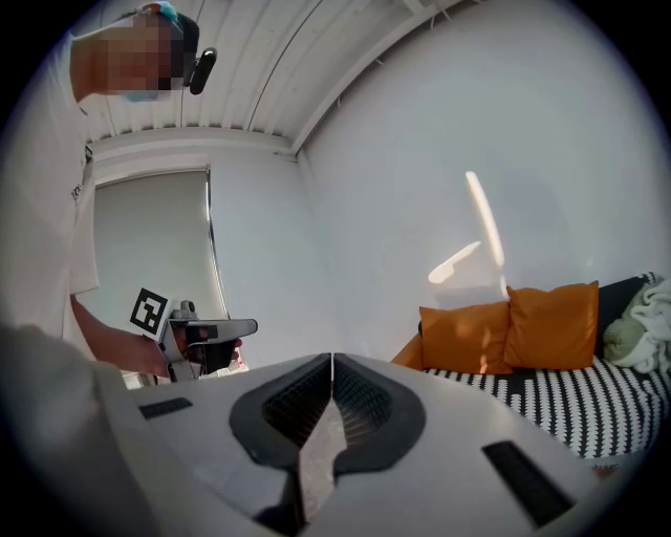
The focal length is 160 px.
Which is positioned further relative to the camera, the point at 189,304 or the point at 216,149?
the point at 216,149

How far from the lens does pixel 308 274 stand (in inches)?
58.82

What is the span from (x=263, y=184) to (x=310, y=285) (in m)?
1.108

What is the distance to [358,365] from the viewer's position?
8.8cm

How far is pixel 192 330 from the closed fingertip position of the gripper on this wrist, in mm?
216

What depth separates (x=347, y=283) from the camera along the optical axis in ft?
5.039

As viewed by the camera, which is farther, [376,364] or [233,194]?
[233,194]

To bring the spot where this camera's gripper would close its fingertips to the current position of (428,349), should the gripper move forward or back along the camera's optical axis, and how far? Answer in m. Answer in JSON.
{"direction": "forward", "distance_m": 0.689}

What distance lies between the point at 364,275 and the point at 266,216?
3.376 feet

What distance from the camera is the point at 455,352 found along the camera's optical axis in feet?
2.175

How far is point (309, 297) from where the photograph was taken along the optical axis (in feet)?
4.770

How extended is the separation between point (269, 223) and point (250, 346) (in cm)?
104.8

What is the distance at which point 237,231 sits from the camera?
45.77 inches

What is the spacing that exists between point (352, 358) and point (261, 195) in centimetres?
162.1

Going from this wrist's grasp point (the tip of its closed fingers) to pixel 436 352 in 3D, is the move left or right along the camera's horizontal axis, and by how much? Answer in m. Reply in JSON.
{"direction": "right", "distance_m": 0.587}

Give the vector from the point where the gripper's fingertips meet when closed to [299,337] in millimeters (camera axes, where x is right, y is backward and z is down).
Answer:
(-302, -1212, 518)

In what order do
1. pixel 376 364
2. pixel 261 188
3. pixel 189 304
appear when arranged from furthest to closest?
pixel 261 188 → pixel 189 304 → pixel 376 364

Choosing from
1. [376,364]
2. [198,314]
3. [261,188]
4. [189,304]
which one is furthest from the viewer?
[261,188]

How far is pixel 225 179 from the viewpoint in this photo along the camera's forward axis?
114.3cm

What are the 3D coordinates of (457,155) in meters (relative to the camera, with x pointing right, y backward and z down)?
(0.712, -0.653, -0.675)

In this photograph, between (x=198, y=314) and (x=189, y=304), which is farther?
(x=198, y=314)

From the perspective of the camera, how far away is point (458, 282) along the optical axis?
0.813 meters

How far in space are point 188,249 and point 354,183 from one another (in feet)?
5.067

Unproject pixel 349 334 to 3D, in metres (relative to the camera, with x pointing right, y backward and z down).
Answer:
(0.162, -1.623, 0.660)

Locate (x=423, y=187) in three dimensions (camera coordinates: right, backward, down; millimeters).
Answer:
(569, -868, -547)

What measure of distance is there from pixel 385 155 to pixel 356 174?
0.982 feet

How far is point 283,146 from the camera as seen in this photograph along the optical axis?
1.464 meters
